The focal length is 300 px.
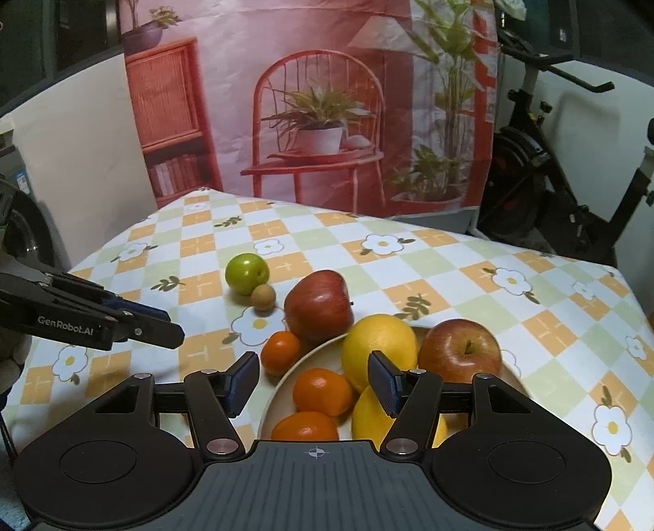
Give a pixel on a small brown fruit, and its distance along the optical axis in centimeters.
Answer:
(263, 297), 29.9 centimeters

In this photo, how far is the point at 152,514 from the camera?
3.4cm

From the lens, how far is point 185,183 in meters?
0.798

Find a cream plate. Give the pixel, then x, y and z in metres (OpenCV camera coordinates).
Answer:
[282,388], at (-0.022, 0.072, 0.207)

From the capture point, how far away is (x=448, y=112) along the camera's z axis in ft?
2.842

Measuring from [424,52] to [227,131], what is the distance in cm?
67.9

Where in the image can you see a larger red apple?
[319,304]

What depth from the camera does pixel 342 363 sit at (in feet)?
0.705

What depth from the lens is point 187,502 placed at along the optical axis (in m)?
0.040

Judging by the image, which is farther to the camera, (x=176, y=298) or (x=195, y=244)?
(x=195, y=244)

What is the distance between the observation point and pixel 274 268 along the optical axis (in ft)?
1.215

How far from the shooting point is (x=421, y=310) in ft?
0.968

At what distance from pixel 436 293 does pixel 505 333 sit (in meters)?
0.088

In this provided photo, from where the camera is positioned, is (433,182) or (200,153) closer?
(200,153)

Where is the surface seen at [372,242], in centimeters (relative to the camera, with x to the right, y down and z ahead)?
(8.1, -5.9, 40.8)

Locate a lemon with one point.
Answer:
(368, 417)

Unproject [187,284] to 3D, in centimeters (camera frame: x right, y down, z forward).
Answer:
(-15.5, -0.2, 35.6)

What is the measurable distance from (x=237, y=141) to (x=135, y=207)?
586 mm

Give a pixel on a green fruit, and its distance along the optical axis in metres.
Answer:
(246,273), 0.308 metres

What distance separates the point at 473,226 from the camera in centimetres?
120.7

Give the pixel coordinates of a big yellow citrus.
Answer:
(378,347)

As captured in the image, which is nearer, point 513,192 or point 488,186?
point 513,192

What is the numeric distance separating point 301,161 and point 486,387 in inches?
35.18
